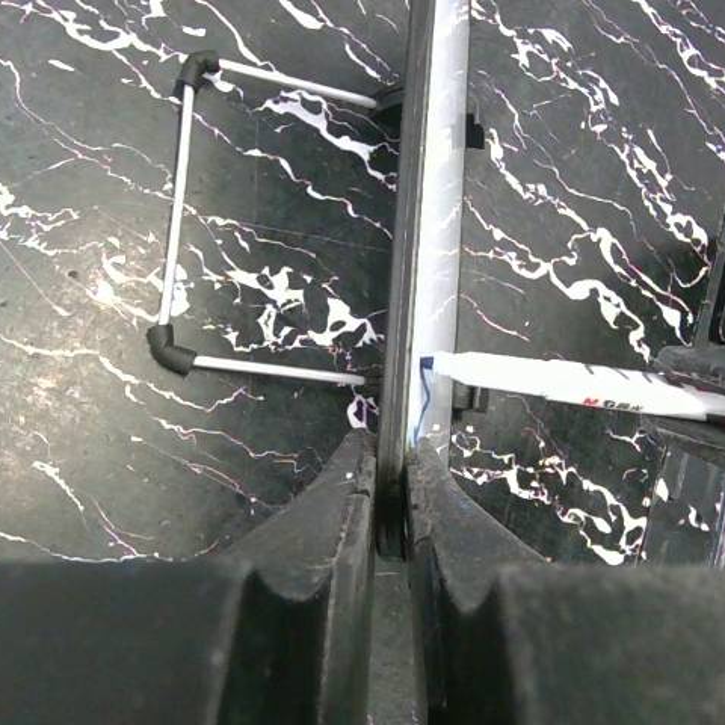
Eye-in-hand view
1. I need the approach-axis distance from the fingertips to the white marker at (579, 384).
1.5cm
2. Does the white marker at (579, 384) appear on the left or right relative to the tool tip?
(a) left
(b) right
b
